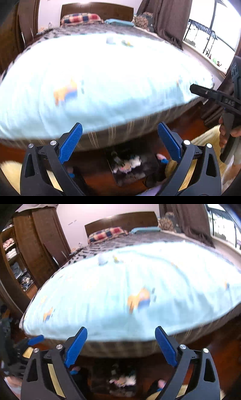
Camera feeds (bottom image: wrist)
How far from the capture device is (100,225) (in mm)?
1337

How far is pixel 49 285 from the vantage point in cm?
44.7

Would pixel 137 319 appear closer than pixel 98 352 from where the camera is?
Yes

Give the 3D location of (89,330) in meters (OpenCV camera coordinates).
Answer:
(-0.067, 0.060, 0.188)

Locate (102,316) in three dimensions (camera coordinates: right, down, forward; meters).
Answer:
(-0.037, 0.028, 0.186)

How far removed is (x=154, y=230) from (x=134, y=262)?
1.49 metres

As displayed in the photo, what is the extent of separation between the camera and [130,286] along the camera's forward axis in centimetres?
21.3

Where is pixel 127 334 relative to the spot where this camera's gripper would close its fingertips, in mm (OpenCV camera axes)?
(13, 22, 42)

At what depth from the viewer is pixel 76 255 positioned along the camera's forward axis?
1.01m

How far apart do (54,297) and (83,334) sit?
1.025 ft

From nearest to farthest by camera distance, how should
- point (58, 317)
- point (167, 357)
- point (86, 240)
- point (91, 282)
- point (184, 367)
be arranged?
point (184, 367), point (167, 357), point (58, 317), point (91, 282), point (86, 240)

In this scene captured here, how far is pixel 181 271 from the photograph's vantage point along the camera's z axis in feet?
0.65

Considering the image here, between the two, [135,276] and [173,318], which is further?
[135,276]

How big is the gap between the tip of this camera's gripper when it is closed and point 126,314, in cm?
4.9

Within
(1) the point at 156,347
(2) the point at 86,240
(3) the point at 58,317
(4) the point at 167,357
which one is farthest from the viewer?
(2) the point at 86,240

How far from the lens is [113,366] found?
0.47 metres

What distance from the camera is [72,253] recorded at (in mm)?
1575

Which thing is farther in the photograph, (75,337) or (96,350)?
(96,350)

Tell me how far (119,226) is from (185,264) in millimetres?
1793

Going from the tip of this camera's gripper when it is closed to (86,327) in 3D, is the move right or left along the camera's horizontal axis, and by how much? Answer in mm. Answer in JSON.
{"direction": "left", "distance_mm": 75}

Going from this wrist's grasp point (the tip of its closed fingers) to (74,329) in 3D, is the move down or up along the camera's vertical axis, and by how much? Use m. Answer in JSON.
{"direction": "down", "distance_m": 0.025}

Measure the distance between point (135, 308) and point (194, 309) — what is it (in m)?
0.13

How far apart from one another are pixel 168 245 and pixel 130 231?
1.43 m

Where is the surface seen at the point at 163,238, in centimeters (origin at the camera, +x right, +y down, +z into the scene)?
(40.4, -60.0, 64.1)

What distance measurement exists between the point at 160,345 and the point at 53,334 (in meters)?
0.28

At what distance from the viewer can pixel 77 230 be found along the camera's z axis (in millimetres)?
1393

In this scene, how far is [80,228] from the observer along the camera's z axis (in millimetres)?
1374
